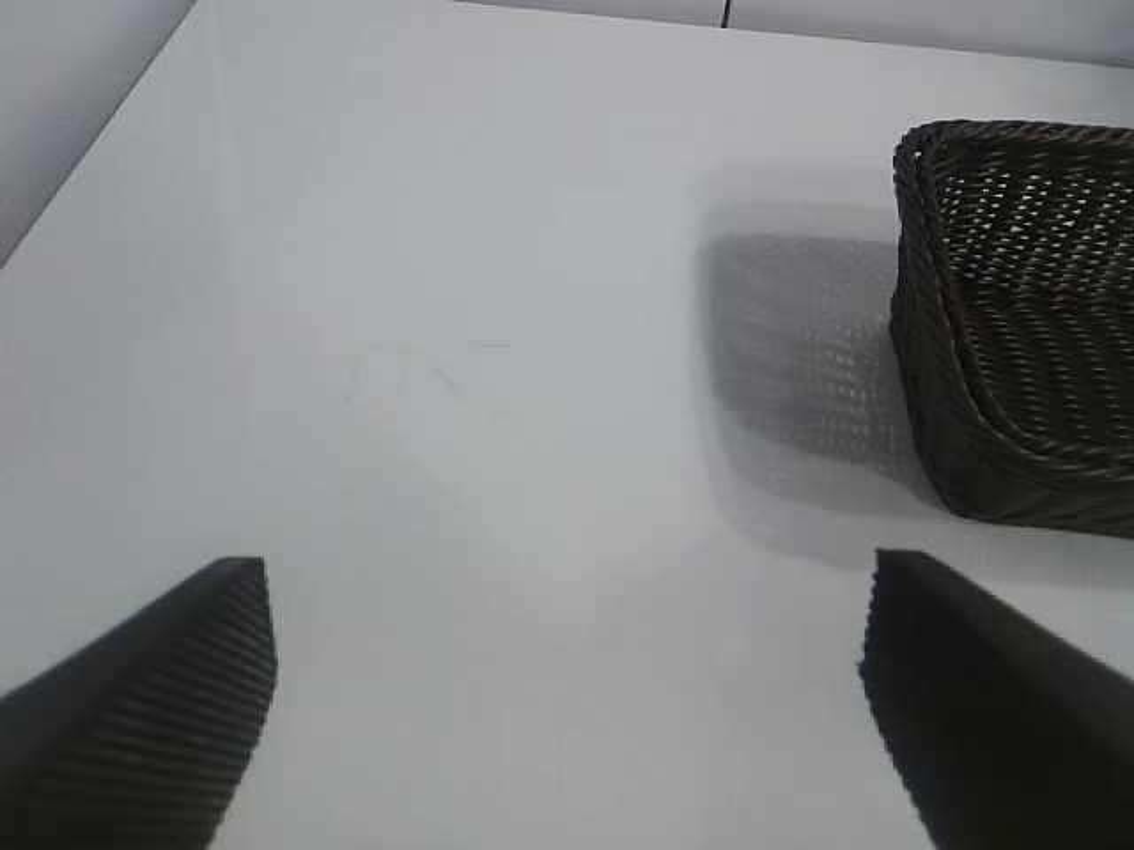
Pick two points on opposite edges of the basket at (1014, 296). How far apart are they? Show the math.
Real size: about 18.7 cm
Edges: (1012, 123), (1012, 523)
Size in pixels = 523 - 123 = 400 px
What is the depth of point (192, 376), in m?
0.436
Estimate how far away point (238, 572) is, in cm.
11.0
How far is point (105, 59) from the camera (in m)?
0.587
